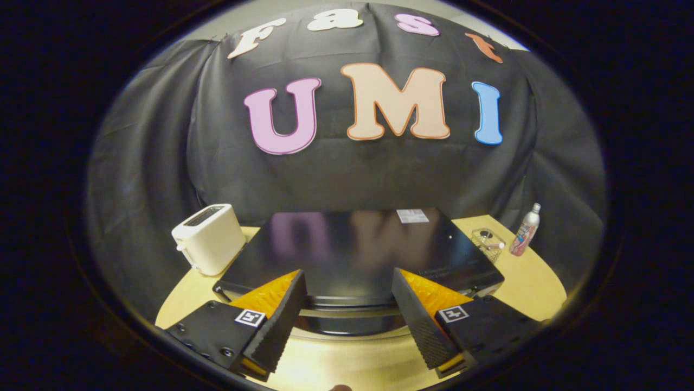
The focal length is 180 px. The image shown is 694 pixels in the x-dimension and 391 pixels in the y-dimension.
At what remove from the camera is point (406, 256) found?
0.187 meters

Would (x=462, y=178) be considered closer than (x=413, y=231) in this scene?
No

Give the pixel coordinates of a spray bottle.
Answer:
[525, 230]

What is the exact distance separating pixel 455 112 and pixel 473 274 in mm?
572

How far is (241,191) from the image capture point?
0.607m

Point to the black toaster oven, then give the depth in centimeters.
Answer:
[358, 254], 19.8 centimeters

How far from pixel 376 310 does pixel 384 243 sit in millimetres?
102

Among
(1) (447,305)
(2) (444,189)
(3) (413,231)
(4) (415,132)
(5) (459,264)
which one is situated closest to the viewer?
(1) (447,305)

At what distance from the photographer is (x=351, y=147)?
0.521 metres

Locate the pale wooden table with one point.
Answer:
[533,282]

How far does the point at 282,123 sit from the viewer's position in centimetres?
49.6

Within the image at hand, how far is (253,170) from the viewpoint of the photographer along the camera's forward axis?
0.571 metres

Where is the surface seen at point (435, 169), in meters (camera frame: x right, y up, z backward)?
(0.285, 0.129, -0.543)

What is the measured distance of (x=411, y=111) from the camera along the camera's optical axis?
1.488 ft

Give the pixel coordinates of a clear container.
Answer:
(487, 243)

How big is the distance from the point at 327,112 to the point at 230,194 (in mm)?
523

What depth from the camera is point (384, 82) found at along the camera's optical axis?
0.414 metres

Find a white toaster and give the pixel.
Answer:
[209, 237]

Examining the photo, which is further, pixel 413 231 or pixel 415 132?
pixel 415 132

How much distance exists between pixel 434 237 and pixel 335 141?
0.430 metres

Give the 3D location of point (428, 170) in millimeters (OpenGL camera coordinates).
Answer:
(259, 124, -545)

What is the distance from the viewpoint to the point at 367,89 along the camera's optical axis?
0.428 meters
